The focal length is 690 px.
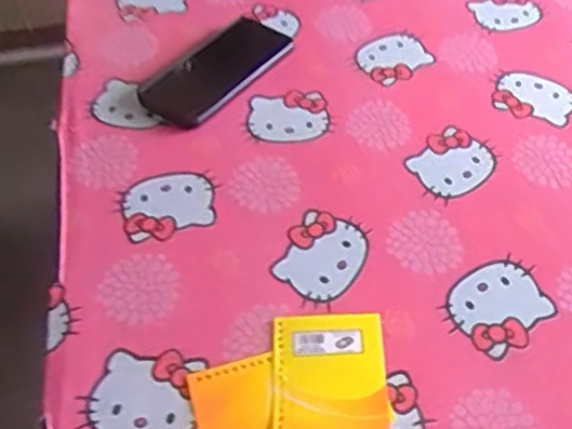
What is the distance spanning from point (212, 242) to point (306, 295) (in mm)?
98

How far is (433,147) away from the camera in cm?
64.5

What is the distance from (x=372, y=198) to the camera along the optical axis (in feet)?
1.99

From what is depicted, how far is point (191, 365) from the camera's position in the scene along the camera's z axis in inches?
20.24

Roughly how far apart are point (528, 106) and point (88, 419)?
0.49m

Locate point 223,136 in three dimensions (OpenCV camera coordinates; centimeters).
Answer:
(-5.8, -7.3, 66.4)

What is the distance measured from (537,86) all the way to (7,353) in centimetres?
151.2

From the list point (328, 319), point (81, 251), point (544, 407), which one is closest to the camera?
point (544, 407)

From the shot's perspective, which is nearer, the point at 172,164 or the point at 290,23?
the point at 172,164

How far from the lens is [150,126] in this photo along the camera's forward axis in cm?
69.2

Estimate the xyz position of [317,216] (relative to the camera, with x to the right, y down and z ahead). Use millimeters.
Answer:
(27, 2, 598)

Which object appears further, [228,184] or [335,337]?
[228,184]

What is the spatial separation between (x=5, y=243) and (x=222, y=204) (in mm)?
1211

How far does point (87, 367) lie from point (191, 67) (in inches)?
13.13

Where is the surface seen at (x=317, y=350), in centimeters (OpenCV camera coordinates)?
(2.3, 10.1, 51.3)

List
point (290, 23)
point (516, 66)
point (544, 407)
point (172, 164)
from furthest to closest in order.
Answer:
1. point (290, 23)
2. point (516, 66)
3. point (172, 164)
4. point (544, 407)

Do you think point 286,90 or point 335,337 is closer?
point 335,337

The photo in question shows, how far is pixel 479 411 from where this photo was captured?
1.559 feet

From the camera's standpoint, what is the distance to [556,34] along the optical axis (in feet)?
2.47

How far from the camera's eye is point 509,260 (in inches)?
21.89

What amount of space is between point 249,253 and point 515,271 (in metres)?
0.22

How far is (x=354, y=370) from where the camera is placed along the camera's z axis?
50.1 cm

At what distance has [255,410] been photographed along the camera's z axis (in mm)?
483
